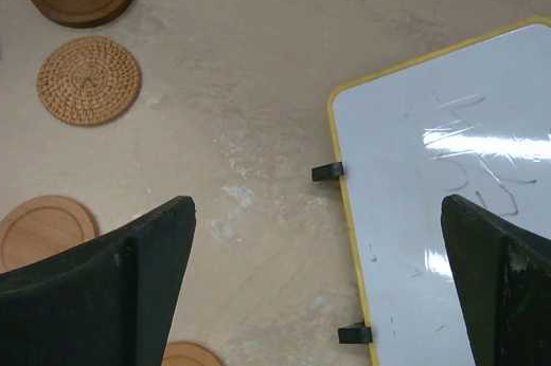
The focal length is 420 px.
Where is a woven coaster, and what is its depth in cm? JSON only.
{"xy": [88, 79], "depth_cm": 42.0}
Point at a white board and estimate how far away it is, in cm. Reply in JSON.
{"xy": [481, 122], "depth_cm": 34.5}
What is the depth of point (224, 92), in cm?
43.7
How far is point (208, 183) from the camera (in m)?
0.409
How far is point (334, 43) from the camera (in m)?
0.467
